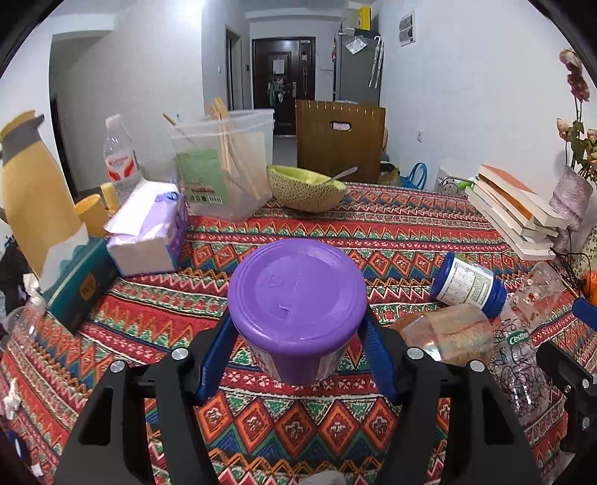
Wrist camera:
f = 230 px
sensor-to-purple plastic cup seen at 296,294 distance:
9 cm
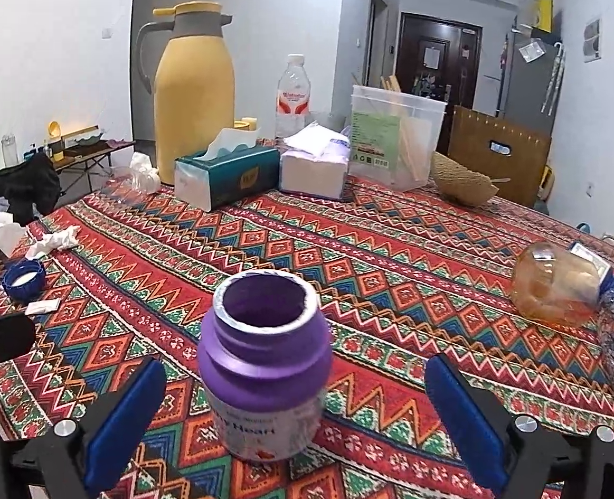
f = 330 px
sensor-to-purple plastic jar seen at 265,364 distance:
12 cm
